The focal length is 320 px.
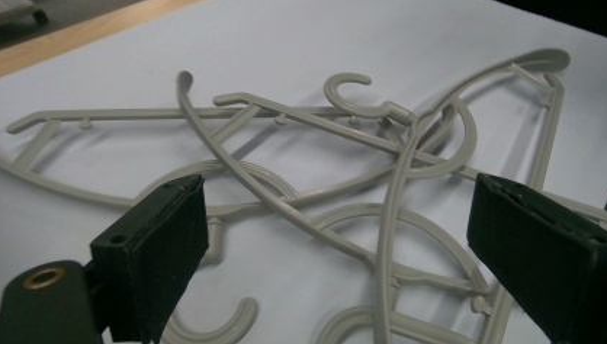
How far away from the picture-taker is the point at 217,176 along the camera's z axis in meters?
0.254

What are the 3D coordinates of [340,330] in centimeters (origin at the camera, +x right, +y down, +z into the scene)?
(2.2, 9.6, 18.9)

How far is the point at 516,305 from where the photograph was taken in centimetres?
20.1

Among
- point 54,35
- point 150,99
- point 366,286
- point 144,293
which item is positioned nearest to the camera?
point 144,293

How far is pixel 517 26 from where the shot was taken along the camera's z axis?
0.414 meters

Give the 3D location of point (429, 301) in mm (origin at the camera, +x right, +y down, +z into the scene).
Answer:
(81, 83, 202)

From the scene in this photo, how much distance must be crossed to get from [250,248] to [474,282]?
0.501 ft

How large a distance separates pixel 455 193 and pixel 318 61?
0.204 m

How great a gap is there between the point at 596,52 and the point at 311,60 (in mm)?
350

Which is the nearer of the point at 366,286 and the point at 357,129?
the point at 366,286

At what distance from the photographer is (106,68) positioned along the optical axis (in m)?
0.331

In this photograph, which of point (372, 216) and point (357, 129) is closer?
point (372, 216)

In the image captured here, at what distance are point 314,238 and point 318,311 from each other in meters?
0.049

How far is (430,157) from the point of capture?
0.260m

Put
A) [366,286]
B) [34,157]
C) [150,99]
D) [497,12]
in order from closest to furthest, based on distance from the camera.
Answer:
[366,286]
[34,157]
[150,99]
[497,12]

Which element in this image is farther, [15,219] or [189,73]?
[189,73]

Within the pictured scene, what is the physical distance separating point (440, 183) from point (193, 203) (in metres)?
0.224

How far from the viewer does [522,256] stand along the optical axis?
0.075 m

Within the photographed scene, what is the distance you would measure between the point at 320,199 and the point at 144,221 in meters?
0.179

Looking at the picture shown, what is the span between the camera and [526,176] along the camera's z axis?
10.43 inches

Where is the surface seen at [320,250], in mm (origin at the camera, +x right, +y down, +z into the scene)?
(12, 55, 220)

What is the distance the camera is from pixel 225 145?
0.898 feet

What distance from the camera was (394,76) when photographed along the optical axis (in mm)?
342
